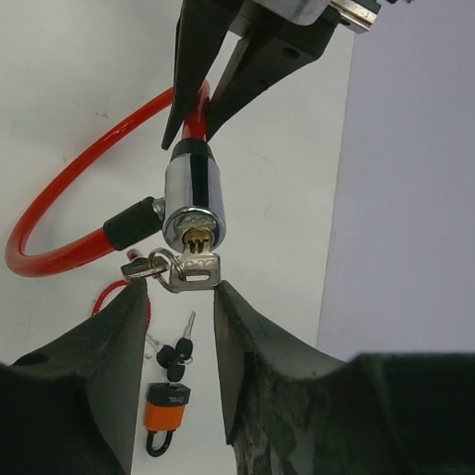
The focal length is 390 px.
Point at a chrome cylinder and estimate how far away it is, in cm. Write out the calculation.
Pixel: (194, 205)
Edge pixels: (164, 195), (222, 195)
Apparent size = 222 - 164 = 58 px
Physical size ≈ 2.4 cm
Depth = focal length · physical size / apparent size = 390 · 2.4 / 58 = 16.1 cm
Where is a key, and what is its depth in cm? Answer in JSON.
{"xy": [165, 353], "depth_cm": 40.6}
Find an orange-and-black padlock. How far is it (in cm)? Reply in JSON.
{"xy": [168, 398], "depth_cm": 38.5}
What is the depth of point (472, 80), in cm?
52.8
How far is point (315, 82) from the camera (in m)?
0.599
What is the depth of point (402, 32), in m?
0.621
